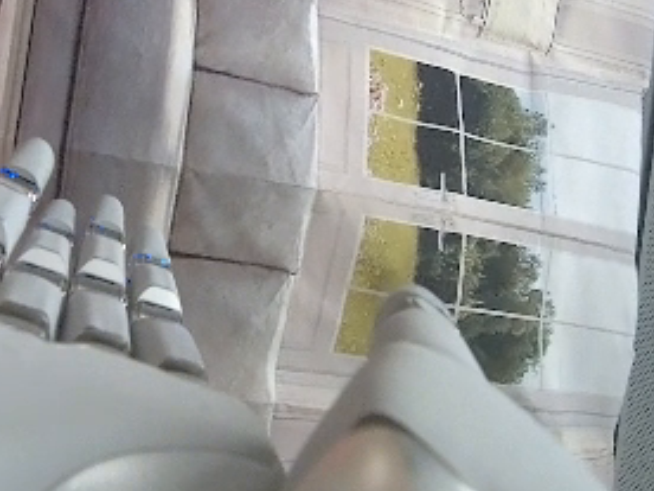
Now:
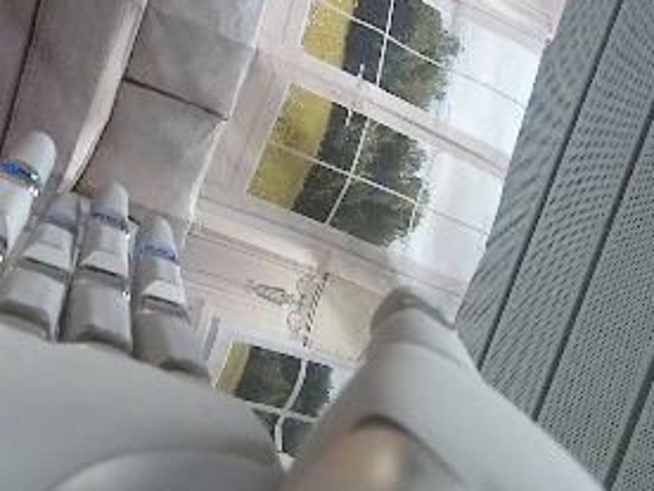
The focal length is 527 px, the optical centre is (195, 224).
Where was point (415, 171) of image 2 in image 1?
[532, 283]
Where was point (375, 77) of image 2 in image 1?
[460, 184]
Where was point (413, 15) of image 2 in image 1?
[485, 101]
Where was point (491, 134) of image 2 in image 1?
[608, 214]
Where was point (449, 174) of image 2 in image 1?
[571, 275]
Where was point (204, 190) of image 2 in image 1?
[283, 359]
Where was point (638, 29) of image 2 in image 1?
out of view
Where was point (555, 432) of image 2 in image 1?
out of view
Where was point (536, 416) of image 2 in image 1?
out of view
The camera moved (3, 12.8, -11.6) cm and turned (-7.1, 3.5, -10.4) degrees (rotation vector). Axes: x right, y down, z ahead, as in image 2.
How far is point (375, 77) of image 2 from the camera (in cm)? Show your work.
Same point in image 1: (460, 184)
Lens distortion: small, but non-square pixels can throw off triangulation
Depth by eye ≈ 76.0 cm
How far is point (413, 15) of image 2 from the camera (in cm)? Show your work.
Same point in image 1: (485, 101)
Lens distortion: small, but non-square pixels can throw off triangulation
Depth by eye ≈ 79.0 cm
